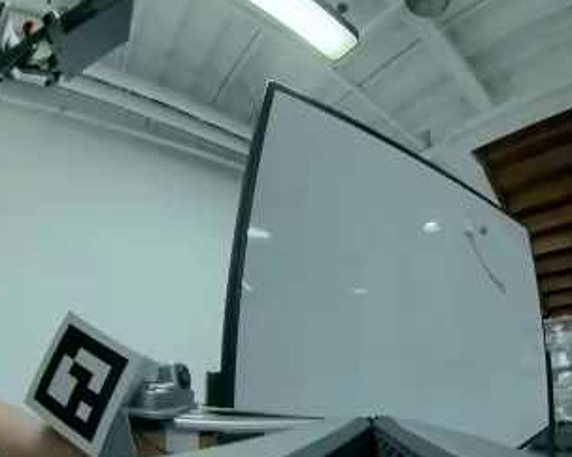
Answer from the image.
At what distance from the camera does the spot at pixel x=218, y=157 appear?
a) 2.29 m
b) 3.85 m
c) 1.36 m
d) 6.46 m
a) 2.29 m
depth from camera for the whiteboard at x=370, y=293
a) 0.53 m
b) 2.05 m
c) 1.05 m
a) 0.53 m
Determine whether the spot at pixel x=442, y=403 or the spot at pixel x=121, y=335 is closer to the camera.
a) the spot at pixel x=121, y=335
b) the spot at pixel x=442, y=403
b) the spot at pixel x=442, y=403
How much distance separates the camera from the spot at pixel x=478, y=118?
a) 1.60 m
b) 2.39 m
a) 1.60 m
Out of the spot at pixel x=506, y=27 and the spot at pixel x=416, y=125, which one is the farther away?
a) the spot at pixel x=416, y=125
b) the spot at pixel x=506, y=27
a) the spot at pixel x=416, y=125
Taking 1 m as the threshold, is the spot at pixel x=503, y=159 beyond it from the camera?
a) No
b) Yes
b) Yes
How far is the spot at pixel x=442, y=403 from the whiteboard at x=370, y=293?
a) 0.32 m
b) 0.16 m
a) 0.32 m
